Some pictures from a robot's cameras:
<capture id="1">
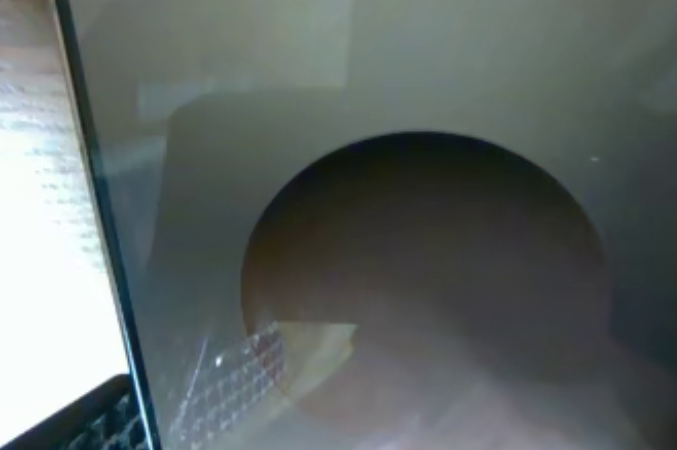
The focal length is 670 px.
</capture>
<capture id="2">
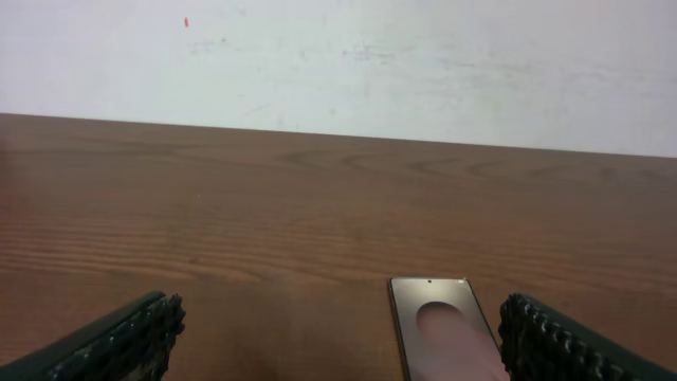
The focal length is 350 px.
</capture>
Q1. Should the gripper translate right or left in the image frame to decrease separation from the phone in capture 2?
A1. right

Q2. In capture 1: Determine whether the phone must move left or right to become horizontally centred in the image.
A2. left

